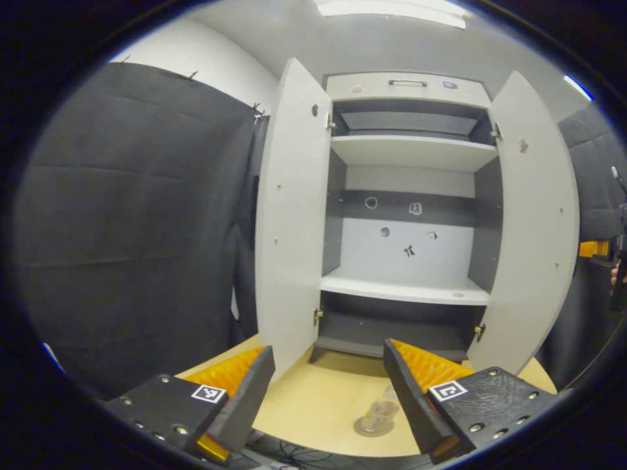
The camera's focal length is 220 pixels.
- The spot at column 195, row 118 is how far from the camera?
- about 0.861 m
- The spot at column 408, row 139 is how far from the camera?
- about 0.487 m
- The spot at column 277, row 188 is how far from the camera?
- about 0.349 m
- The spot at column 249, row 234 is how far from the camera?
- about 1.144 m
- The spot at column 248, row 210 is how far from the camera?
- about 1.159 m
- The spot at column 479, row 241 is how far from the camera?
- about 0.559 m
